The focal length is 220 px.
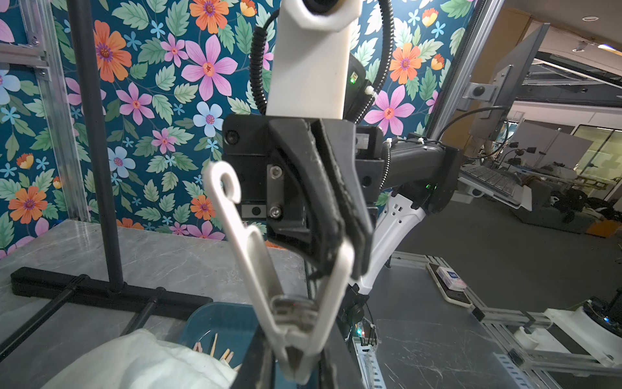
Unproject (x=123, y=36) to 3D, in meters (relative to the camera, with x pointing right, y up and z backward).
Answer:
(-0.422, 0.357, -0.519)

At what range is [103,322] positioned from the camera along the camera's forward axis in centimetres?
42.8

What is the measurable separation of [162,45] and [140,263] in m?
0.520

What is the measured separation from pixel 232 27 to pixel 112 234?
0.495 metres

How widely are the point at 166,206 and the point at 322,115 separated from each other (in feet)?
2.456

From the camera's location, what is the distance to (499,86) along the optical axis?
0.559 m

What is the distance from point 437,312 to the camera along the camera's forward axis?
655 mm

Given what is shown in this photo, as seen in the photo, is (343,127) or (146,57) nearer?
(343,127)

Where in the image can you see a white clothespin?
[256, 256]

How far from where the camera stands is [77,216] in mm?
678

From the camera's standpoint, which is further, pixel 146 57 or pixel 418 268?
pixel 418 268

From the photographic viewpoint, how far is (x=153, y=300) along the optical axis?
1.518 feet

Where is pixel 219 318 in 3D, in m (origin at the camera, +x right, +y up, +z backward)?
(-0.167, -0.238, -0.453)

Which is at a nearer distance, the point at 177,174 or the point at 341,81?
the point at 341,81

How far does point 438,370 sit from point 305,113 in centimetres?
64.4

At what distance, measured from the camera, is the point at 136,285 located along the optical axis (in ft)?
1.708

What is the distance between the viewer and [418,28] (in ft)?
1.814

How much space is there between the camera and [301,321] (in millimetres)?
67
